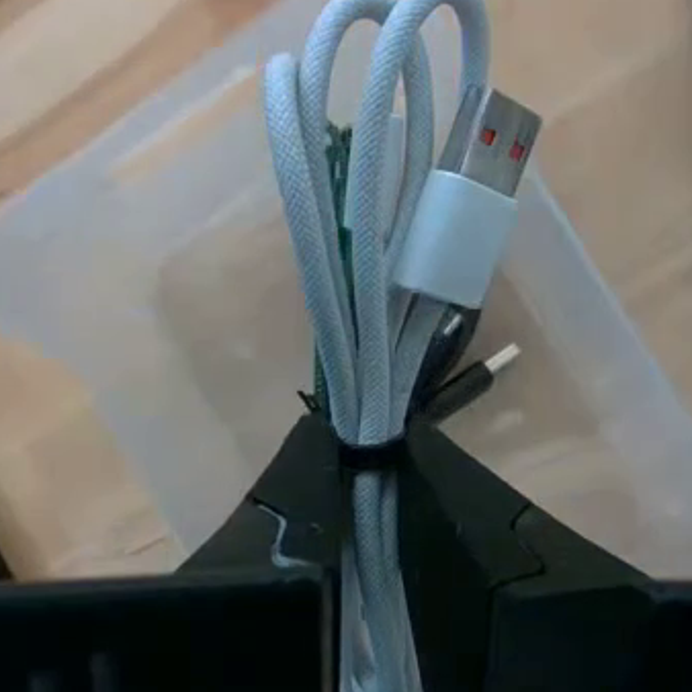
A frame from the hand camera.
How long is the white USB plug physically in centimeters? Round it. Digits only.
3
How far does the camera sit from the white USB plug in centimeters? Round it. Digits only.
10
